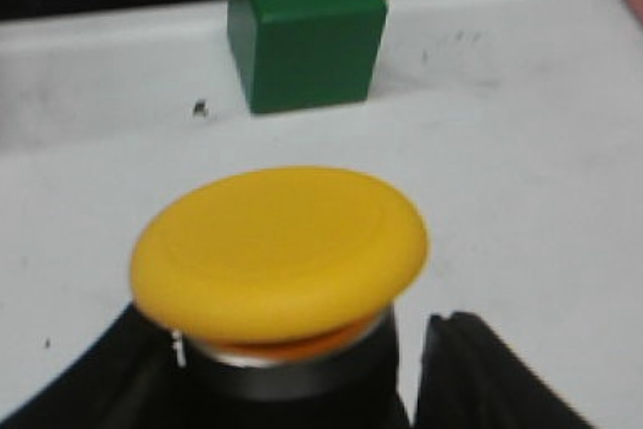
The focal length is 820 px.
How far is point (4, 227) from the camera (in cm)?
27.8
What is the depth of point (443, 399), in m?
0.110
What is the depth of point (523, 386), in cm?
9.6
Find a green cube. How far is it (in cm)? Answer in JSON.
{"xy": [308, 7], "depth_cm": 29.0}
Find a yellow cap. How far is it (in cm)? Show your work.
Location: (274, 256)
Edge pixels: (130, 279), (425, 230)
Size in pixels = sqrt((425 - 130)^2 + (279 - 230)^2) = 299 px
Physical size ≈ 3.8 cm
Depth = focal length * physical size / size in pixels = 820 * 3.8 / 299 = 10.4 cm
